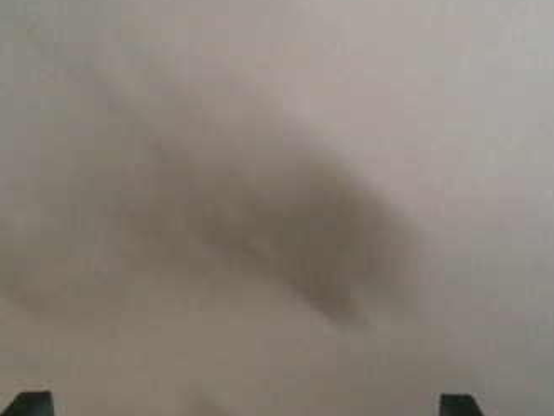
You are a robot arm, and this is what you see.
closer one? the surface at column 197, row 391 / the surface at column 393, row 17
surface at column 393, row 17
how far is it the surface at column 236, row 290 to the surface at column 245, row 150
(Unit: centimeters) Just the number.
4.3
The surface at column 509, row 78 or the surface at column 411, row 386: which one is nearer the camera?
surface at column 509, row 78
